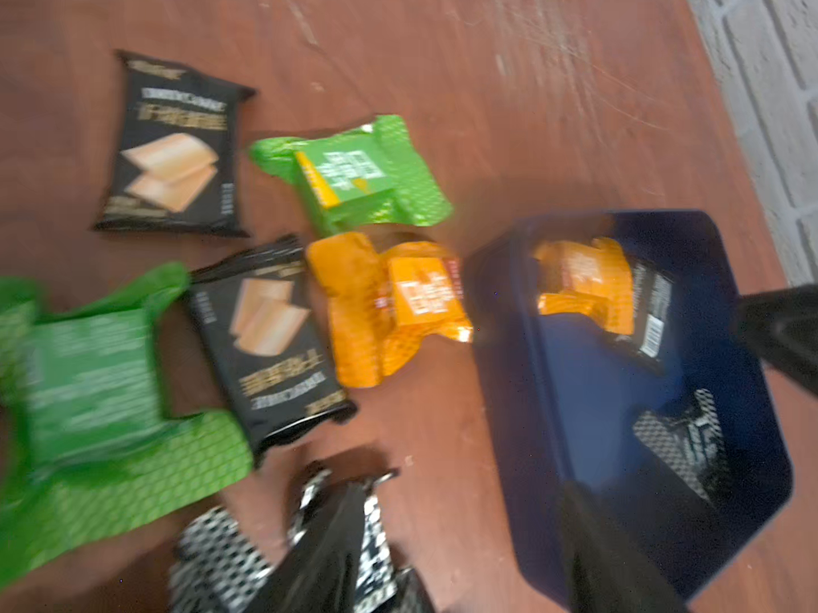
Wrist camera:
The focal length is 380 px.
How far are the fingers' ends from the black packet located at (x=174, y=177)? about 163 millimetres
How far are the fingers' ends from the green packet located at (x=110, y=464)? about 121 millimetres
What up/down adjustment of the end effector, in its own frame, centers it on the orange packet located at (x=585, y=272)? 23 millimetres down
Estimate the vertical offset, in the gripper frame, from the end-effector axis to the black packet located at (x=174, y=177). 52 millimetres up
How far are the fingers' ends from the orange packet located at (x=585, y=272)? about 187 millimetres
